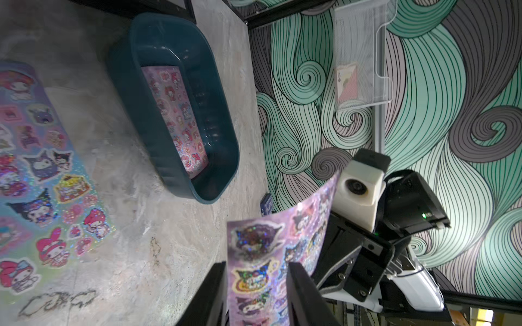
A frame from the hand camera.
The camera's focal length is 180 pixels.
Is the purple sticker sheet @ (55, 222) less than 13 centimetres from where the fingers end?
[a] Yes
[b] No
b
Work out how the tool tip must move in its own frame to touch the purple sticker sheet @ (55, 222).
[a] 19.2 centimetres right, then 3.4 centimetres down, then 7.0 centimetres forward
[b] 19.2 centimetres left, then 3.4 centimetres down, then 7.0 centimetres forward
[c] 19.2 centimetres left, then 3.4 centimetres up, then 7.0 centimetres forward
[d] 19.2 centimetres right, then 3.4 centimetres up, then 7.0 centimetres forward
b
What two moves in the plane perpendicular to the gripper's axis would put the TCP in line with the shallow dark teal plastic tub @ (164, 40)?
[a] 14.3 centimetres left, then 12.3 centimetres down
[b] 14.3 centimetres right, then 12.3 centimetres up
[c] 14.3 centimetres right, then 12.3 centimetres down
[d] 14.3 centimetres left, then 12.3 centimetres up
d
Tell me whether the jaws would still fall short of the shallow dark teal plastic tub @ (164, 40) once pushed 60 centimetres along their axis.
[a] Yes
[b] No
b
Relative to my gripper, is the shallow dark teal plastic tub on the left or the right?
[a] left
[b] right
a
